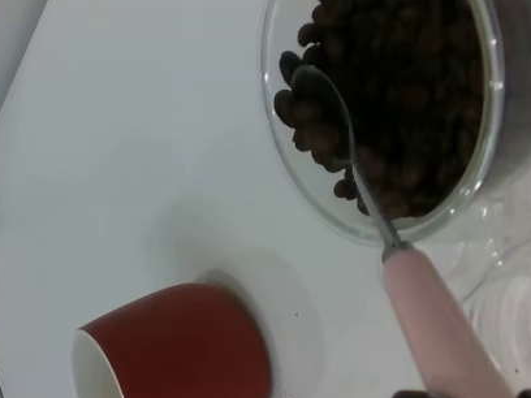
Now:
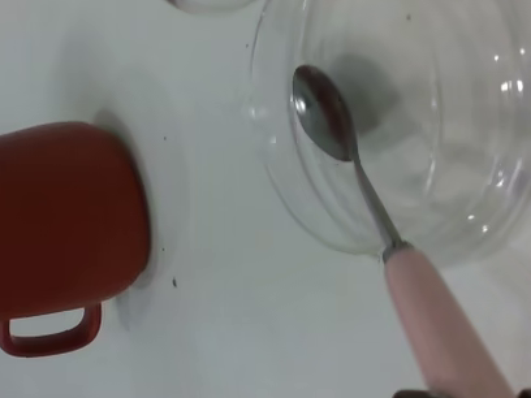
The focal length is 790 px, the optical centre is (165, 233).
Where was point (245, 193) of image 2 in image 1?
[393, 382]
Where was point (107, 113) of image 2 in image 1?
[221, 273]
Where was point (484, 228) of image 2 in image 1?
out of view
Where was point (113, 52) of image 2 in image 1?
[235, 228]
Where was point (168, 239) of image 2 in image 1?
[294, 394]
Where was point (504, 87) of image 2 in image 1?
out of view
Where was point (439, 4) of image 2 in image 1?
out of view
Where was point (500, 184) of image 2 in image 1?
out of view
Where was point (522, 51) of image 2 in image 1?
out of view
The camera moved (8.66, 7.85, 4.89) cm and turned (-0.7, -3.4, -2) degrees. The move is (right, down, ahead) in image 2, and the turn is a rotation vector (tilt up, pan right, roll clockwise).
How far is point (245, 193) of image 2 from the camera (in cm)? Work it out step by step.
Same point in image 1: (393, 382)
Lens distortion: small
With the camera's turn undone = (393, 382) rotated by (0.7, 3.4, 2) degrees = (439, 384)
Parallax in x = 439 - 245 = 194 px
Pixels from centre = 439 - 165 = 274 px
Depth = (focal length × move right - pixels from centre × move ahead) / parallax = (790 × 8.66 - 274 × 4.89) / 194 = (6841.4 - 1339.86) / 194 = 5501.54 / 194 = 28.4 cm
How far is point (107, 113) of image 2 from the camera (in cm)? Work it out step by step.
Same point in image 1: (221, 273)
Lens distortion: small
With the camera's turn undone = (221, 273) rotated by (0.7, 3.4, 2) degrees = (267, 266)
Parallax in x = 267 - 107 = 160 px
Pixels from centre = 267 - 165 = 102 px
Depth = (focal length × move right - pixels from centre × move ahead) / parallax = (790 × 8.66 - 102 × 4.89) / 160 = (6841.4 - 498.78) / 160 = 6342.62 / 160 = 39.6 cm
